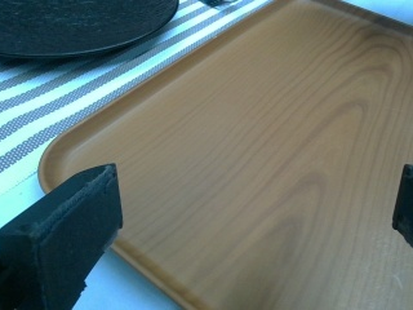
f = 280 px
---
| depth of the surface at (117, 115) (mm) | 204 |
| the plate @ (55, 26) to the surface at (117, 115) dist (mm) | 138 |
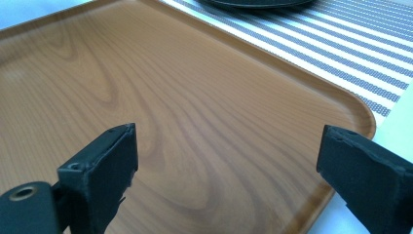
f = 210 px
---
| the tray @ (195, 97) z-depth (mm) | 188 |
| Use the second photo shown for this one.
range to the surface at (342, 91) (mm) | 174 |
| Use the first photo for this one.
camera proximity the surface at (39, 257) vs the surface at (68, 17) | surface at (39, 257) |
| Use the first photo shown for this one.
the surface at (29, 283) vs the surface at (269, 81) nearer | surface at (29, 283) |
